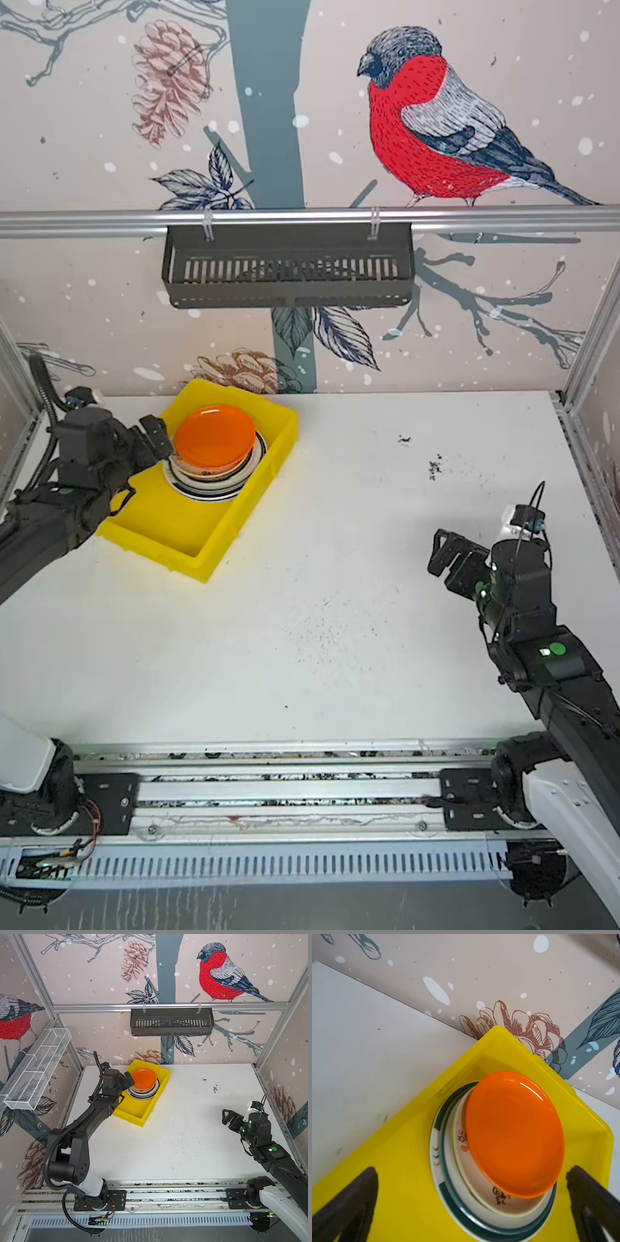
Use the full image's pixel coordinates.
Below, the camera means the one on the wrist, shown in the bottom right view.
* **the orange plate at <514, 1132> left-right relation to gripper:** Right
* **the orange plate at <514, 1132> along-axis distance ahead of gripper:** 0.130 m
